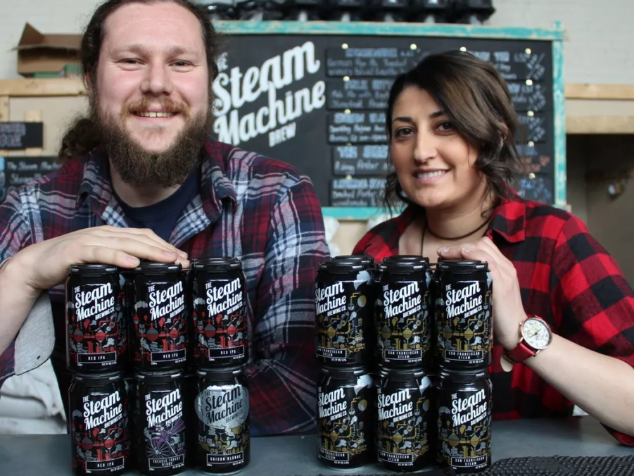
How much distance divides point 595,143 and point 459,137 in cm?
376

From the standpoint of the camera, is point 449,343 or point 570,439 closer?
point 449,343

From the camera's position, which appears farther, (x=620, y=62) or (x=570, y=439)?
(x=620, y=62)

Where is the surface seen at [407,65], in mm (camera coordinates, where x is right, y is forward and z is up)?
(432, 3000, 827)

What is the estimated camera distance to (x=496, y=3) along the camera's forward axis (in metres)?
3.93

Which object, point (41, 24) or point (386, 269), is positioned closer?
point (386, 269)

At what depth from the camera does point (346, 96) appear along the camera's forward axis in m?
2.96

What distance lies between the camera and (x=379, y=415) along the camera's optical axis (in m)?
0.81

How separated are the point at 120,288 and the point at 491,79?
0.99 m

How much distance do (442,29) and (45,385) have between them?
232cm

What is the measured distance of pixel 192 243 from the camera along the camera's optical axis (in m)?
1.31

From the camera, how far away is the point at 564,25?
402 centimetres

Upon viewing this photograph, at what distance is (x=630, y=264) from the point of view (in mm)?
4213

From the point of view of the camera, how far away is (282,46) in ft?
9.51

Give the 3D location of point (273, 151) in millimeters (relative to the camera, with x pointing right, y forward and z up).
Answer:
(-204, 2897, 406)

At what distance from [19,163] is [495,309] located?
2.79 metres

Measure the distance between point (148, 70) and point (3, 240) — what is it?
478 mm

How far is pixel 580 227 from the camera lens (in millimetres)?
1285

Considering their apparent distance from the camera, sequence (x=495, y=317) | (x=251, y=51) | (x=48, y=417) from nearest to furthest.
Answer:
(x=495, y=317), (x=48, y=417), (x=251, y=51)

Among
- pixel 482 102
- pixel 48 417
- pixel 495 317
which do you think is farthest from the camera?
pixel 48 417

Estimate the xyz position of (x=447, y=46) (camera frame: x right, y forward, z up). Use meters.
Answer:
(0.64, 3.04, 0.93)

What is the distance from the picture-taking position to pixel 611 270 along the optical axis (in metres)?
1.18

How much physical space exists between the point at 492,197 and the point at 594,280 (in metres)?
0.34
